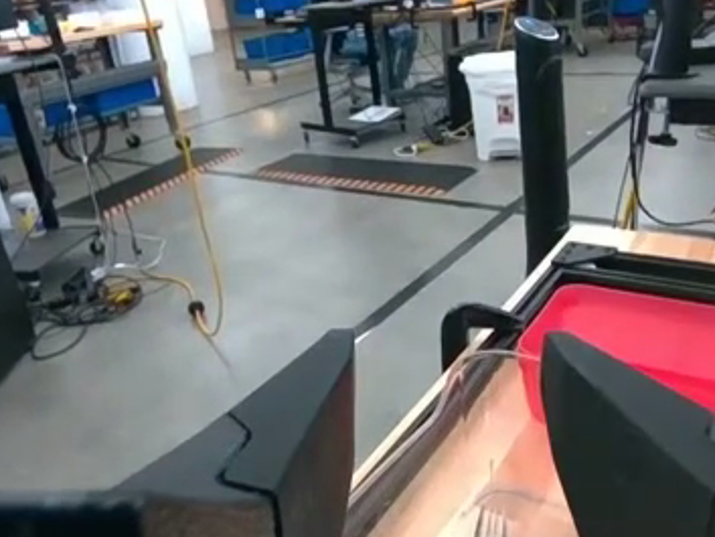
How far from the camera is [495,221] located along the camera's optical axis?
9.880 ft

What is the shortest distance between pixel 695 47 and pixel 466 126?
337.9cm

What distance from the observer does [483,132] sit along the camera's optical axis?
12.120 feet

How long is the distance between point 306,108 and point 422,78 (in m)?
1.060

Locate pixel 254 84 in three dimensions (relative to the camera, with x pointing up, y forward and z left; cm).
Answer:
(182.0, 645.9, 101.1)

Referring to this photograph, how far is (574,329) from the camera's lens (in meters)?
0.599

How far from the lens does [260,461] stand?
0.065 m

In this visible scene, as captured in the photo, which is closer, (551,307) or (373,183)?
(551,307)

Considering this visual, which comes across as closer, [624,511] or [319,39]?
[624,511]

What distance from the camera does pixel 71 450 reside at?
192.6 centimetres

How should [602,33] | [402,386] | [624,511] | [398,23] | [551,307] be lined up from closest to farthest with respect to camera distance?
[624,511] → [551,307] → [402,386] → [398,23] → [602,33]

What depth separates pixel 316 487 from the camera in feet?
0.244

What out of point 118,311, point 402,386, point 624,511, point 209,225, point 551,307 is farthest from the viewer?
point 209,225

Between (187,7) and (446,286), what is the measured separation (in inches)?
171.97

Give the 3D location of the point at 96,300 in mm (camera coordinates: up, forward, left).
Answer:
(-132, 2762, 1073)

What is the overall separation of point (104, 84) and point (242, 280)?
5.607 feet

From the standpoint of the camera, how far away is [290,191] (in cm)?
377.7

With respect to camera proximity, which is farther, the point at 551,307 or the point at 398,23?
the point at 398,23

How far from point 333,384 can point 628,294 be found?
0.541 m

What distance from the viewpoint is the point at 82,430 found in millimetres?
1999

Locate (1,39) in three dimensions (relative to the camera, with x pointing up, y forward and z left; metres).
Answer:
(1.091, 3.148, 1.694)

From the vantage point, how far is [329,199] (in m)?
3.594

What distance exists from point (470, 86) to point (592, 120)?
1122 mm
